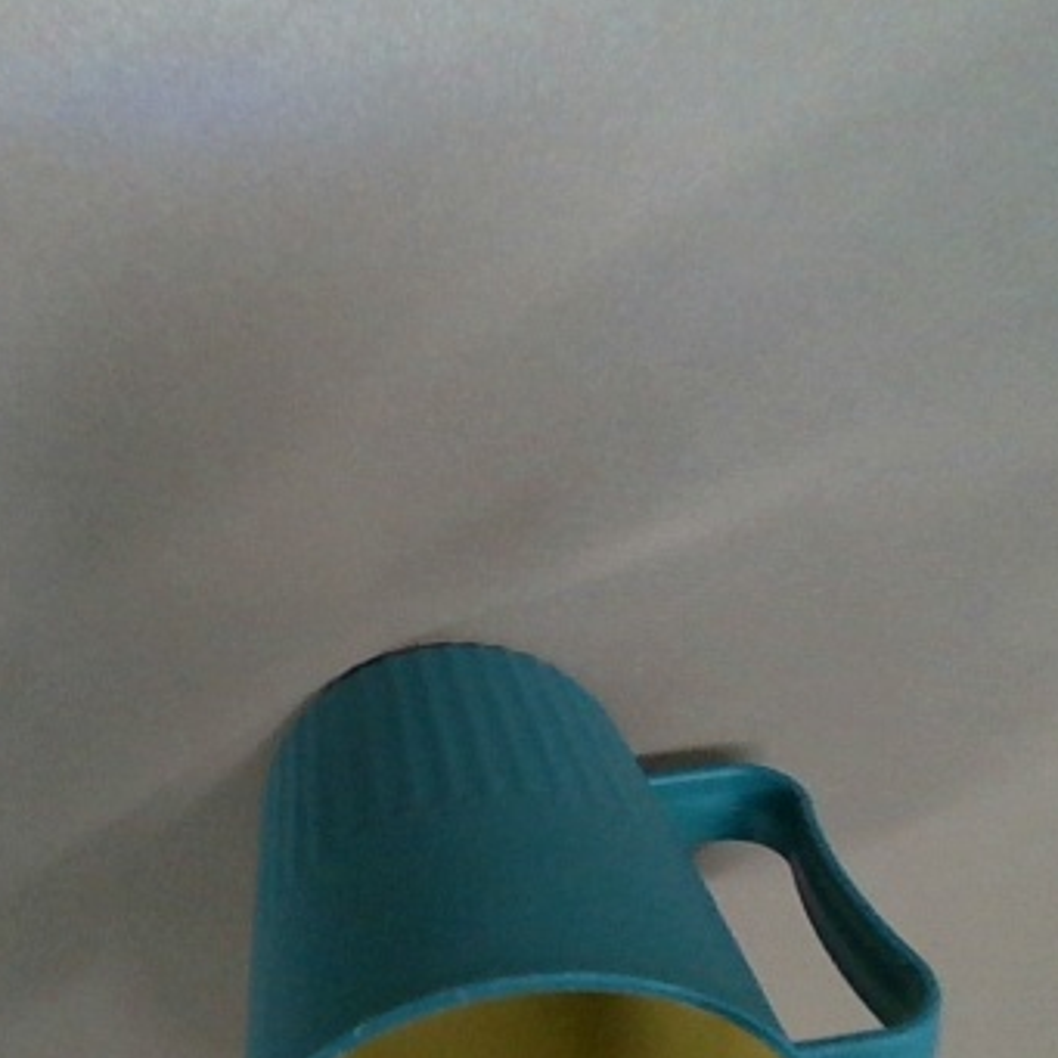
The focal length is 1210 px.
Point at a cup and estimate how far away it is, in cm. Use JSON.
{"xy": [497, 947], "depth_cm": 15.5}
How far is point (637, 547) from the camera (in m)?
0.230
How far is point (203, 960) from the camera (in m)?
0.270
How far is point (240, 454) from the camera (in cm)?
21.6
